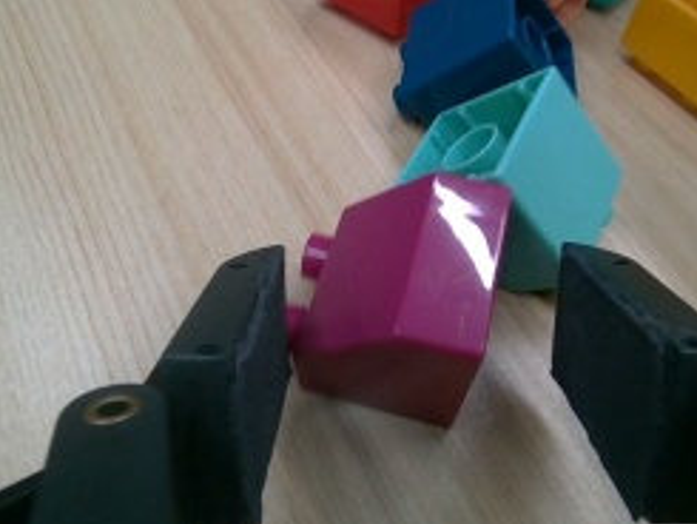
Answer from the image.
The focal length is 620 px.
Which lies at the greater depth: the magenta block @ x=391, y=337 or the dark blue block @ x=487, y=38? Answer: dark blue block
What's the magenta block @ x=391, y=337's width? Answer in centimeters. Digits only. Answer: 2.7
